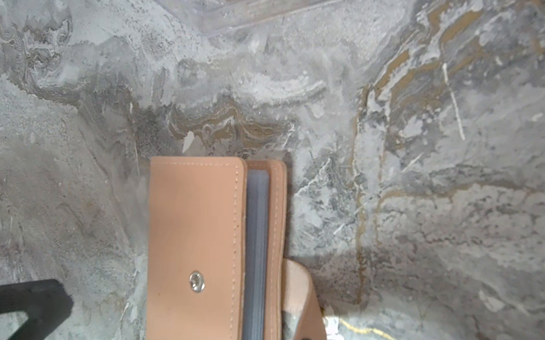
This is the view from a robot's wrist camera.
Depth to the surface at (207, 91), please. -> 18.1 centimeters
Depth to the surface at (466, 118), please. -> 10.5 centimeters
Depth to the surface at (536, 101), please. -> 9.4 centimeters
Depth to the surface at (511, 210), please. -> 9.7 centimeters
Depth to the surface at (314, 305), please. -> 12.3 centimeters
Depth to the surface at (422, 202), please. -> 11.2 centimeters
